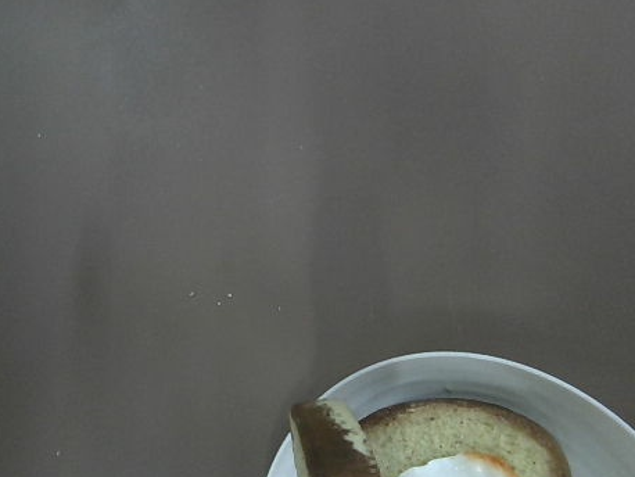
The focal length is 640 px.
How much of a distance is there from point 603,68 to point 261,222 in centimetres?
18.8

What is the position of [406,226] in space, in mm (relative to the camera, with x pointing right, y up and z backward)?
(45, 6, -327)

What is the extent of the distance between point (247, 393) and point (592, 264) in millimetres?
190

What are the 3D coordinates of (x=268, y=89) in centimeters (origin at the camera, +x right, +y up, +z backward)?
(-2.9, 8.8, -37.9)

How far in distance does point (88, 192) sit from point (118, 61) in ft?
0.308

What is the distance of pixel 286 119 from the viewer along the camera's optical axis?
0.371 metres

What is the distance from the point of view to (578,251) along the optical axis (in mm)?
288

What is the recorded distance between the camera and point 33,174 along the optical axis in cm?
47.0

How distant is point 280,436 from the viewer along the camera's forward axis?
1.127 ft

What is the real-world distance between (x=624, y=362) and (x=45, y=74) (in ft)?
1.416

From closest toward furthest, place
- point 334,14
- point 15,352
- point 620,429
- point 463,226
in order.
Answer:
point 620,429 → point 463,226 → point 334,14 → point 15,352

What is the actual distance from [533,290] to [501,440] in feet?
0.229

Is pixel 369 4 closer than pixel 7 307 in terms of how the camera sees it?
Yes

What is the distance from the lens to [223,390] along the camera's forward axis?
0.365 meters

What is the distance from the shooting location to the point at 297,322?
349 mm

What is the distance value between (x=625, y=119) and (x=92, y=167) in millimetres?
330

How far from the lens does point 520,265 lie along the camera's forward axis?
0.980 ft

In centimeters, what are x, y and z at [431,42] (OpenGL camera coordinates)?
(5.8, 10.1, -33.4)

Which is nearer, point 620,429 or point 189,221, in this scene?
point 620,429

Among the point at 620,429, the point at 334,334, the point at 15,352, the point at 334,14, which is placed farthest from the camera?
the point at 15,352

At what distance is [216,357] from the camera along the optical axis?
1.214 feet

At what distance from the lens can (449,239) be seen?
316 mm

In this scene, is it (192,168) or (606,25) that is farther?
(192,168)
